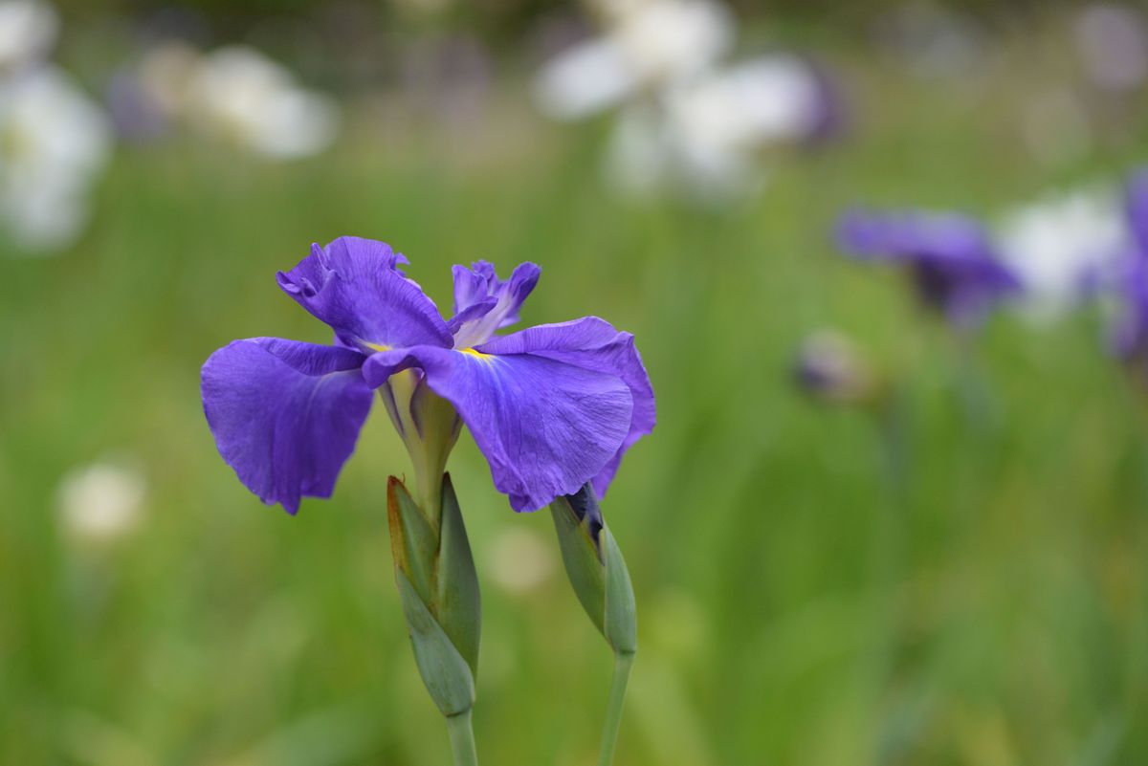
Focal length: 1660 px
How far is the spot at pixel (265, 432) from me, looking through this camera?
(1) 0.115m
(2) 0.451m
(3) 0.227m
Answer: (2)
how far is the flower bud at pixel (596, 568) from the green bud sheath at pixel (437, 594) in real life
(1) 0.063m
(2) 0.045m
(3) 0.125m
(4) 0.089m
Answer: (2)
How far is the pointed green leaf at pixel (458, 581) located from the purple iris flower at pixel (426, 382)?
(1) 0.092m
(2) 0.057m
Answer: (2)
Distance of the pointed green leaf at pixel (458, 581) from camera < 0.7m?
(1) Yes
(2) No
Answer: (1)
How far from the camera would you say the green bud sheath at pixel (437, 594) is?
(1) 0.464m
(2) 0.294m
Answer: (1)
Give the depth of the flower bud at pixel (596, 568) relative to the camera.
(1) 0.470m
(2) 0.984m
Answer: (1)
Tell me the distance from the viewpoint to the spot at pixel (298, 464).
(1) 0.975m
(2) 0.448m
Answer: (2)
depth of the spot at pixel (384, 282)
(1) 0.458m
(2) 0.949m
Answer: (1)
